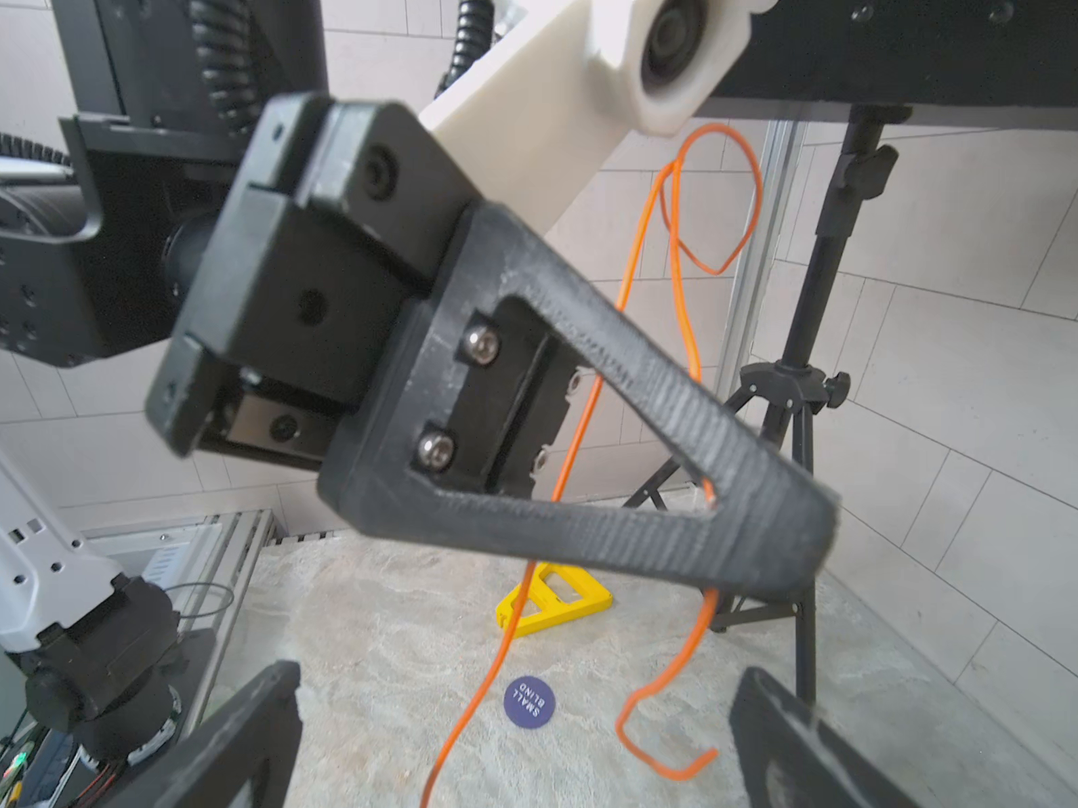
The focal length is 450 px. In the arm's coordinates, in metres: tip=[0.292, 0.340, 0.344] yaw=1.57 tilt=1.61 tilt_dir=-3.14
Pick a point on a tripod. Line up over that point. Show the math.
Tripod: at (795, 389)
Going straight down, the gripper lands: below the image
Gap right in the image ≈ 0.224 m
Gap up in the image ≈ 0.275 m
Image right, in the arm's axes = (cos(yaw), sin(yaw)) = (cos(1.57), sin(1.57)) = (0.001, 1.000)
Image up, in the arm's axes = (-sin(yaw), cos(yaw)) = (-1.000, 0.001)
Move = gap right × image right + gap up × image up = 0.224 × (0.001, 1.000) + 0.275 × (-1.000, 0.001) = (-0.275, 0.224) m
Target = tip + move = (0.292, 0.340) + (-0.275, 0.224) = (0.017, 0.564) m
Length of the move = √((-0.275)² + 0.224²) = 0.355 m
Lined up before the move (within 0.02 m)? 0.355 ≥ 0.02, so no
